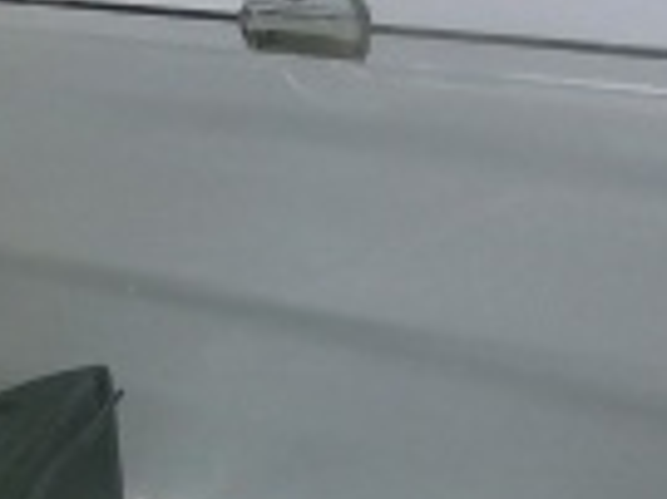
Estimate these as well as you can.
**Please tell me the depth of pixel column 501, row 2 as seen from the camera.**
Roughly 23.6 cm from the viewpoint.

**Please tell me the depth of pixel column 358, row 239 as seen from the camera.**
Roughly 18.9 cm from the viewpoint.

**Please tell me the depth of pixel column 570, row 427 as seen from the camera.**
Roughly 14.0 cm from the viewpoint.

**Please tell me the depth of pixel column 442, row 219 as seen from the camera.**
Roughly 18.6 cm from the viewpoint.

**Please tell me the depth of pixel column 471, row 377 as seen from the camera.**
Roughly 15.8 cm from the viewpoint.

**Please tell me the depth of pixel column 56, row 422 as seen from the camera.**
Roughly 8.8 cm from the viewpoint.

